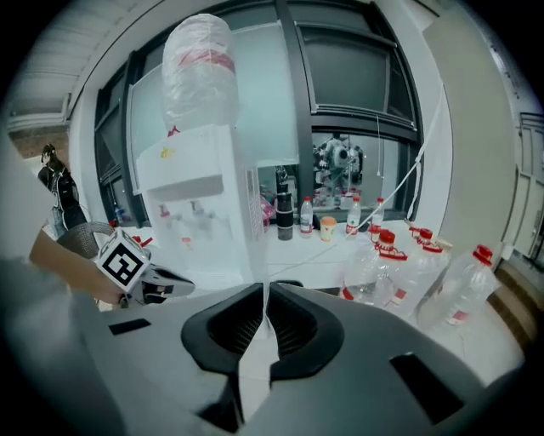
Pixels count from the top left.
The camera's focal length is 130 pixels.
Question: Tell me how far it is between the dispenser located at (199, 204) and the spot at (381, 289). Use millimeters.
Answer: 700 mm.

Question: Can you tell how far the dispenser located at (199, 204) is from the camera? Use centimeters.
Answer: 29.6 cm.

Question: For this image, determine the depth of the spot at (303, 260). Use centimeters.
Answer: 61.4 cm.

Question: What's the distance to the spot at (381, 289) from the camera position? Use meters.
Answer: 0.378 m.

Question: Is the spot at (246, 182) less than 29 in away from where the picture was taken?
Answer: Yes.

